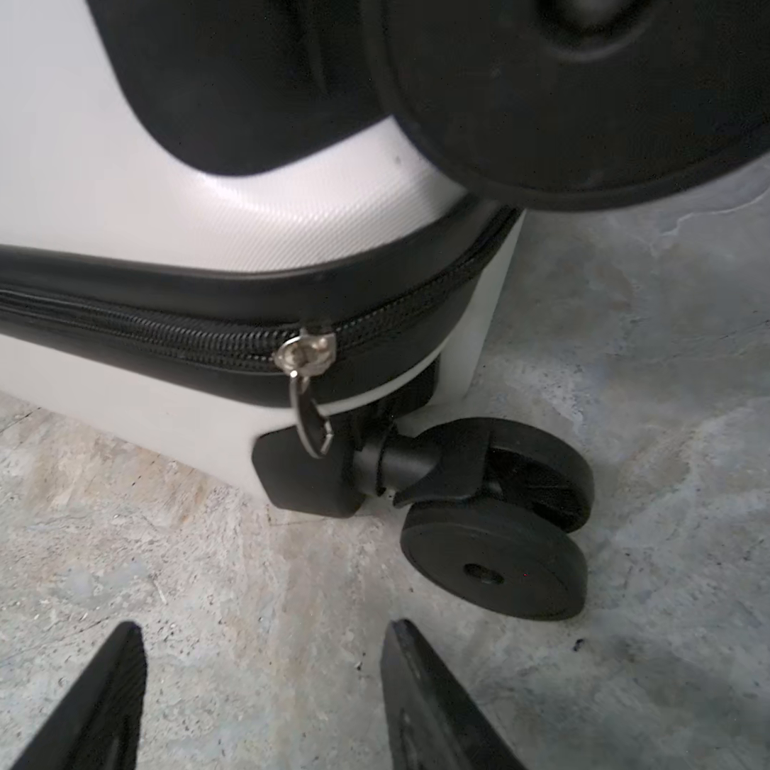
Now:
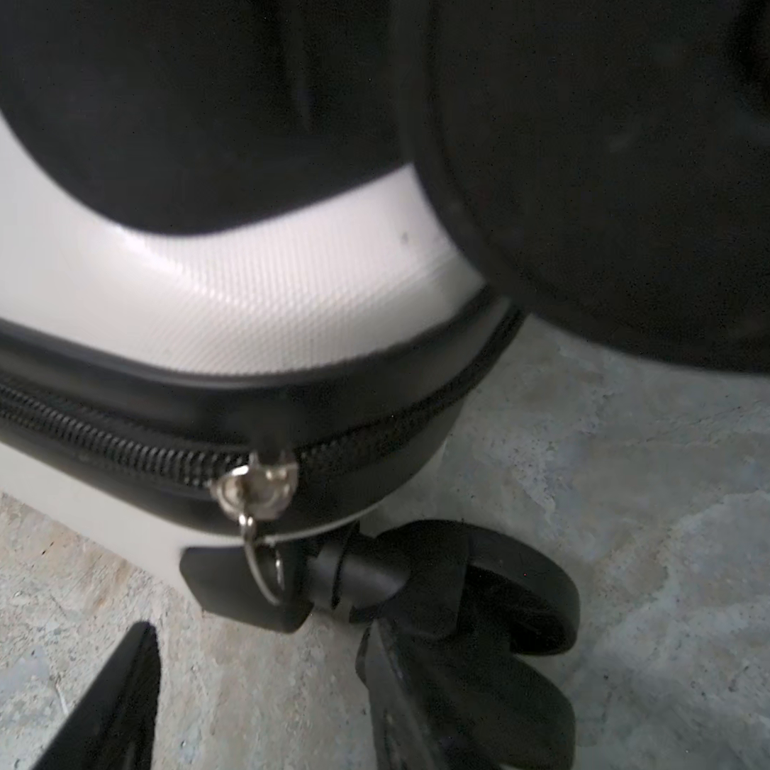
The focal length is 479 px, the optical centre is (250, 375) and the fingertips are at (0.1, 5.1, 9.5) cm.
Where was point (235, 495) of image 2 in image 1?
[291, 359]
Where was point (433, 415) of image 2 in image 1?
[442, 302]
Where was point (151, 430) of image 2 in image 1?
[231, 328]
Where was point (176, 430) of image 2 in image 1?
[246, 320]
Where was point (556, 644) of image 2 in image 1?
[574, 518]
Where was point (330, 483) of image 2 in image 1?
[362, 357]
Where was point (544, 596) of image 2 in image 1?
[560, 471]
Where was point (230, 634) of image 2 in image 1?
[294, 537]
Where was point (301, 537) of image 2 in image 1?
[345, 410]
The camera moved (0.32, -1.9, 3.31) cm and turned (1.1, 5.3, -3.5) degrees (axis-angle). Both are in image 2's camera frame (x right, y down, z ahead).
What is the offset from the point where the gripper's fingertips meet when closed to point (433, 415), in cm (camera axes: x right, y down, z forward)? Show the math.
In image 1: (442, 302)
Lens distortion: small, but non-square pixels can throw off triangulation
Depth ≈ 8.9 cm
Right of the camera = (x - centre x) · depth / focal length = (433 - 250) · 8.9 / 479 = 3.4 cm
Down from the camera = (y - centre y) · depth / focal length = (415 - 375) · 8.9 / 479 = 0.7 cm
Offset = (right, down, depth) - fingertips = (3.4, 0.7, 8.9) - (0.1, 5.1, 9.5) = (3.3, -4.4, -0.6) cm
If I closed now, would that point be between the fingertips? no
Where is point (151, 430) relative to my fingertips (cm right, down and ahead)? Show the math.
In image 1: (231, 328)
Lens distortion: small, but non-square pixels can throw off triangulation
Depth ≈ 8.8 cm
Right of the camera = (x - centre x) · depth / focal length = (151 - 250) · 8.8 / 479 = -1.8 cm
Down from the camera = (y - centre y) · depth / focal length = (430 - 375) · 8.8 / 479 = 1.0 cm
Offset = (right, down, depth) - fingertips = (-1.8, 1.0, 8.8) - (0.1, 5.1, 9.5) = (-1.9, -4.1, -0.7) cm
If I closed now, would that point be between the fingertips? no
